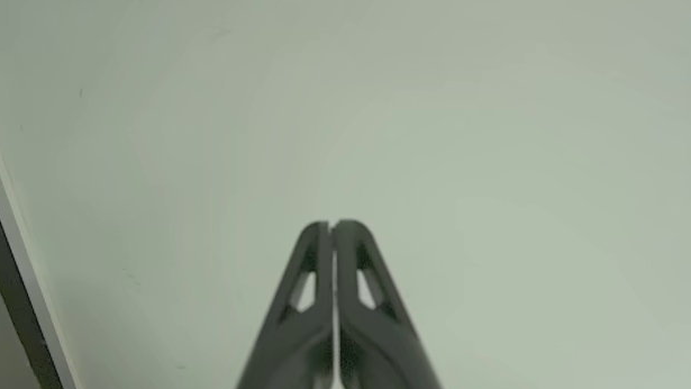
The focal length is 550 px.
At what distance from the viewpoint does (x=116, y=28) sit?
602 mm

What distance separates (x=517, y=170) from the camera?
2.284 feet

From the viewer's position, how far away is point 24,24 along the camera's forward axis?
23.54 inches

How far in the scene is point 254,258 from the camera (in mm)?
771

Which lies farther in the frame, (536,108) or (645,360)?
(645,360)

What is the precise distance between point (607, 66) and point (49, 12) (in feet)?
2.067

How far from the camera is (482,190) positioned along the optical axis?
712 mm

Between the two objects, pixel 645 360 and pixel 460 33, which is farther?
pixel 645 360

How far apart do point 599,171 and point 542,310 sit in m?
0.237

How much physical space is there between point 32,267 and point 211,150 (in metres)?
0.342

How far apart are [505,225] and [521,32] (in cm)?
25.8

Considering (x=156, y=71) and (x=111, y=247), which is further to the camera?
(x=111, y=247)

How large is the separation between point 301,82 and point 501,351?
52.8 cm

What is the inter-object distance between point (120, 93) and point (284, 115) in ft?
0.650

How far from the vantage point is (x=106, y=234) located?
0.751 meters

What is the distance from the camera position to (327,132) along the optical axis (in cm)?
66.9

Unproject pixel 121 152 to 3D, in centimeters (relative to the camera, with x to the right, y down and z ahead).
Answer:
(-28.4, -5.3, 68.5)

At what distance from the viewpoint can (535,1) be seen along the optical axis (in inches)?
23.20

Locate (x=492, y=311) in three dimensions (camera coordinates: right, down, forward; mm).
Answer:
(219, 175, 820)

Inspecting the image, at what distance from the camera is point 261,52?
2.027 ft

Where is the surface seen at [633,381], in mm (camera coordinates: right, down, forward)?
(467, 304, 893)
